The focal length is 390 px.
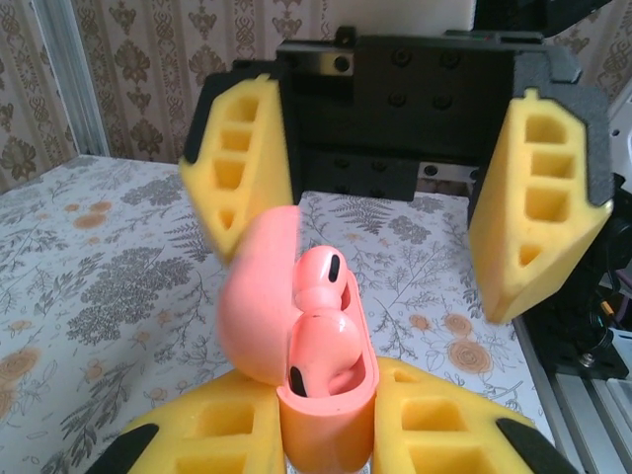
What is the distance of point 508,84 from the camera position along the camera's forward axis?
12.3cm

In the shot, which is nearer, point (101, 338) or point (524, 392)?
point (524, 392)

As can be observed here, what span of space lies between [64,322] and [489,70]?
406 mm

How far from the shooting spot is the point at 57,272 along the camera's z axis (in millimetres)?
425

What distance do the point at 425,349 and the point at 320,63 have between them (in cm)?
29.0

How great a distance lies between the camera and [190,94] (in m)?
0.69

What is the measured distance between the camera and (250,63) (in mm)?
137

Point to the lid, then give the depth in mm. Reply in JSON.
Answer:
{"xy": [259, 296], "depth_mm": 68}

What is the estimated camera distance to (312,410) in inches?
2.73

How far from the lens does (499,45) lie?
0.12 metres

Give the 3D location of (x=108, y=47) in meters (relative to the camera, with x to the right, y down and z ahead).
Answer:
(-0.374, -0.336, 0.674)

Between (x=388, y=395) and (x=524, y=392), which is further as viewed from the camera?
(x=524, y=392)

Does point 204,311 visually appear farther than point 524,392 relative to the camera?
Yes

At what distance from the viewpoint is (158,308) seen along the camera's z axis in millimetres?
386

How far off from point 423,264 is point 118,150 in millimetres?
654

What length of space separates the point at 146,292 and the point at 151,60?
471mm

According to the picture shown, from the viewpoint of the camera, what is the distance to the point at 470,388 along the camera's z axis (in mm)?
324

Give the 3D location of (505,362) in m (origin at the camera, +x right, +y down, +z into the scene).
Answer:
(0.169, 0.114, 0.348)

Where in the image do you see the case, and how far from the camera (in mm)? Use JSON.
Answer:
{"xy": [326, 420], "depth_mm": 69}
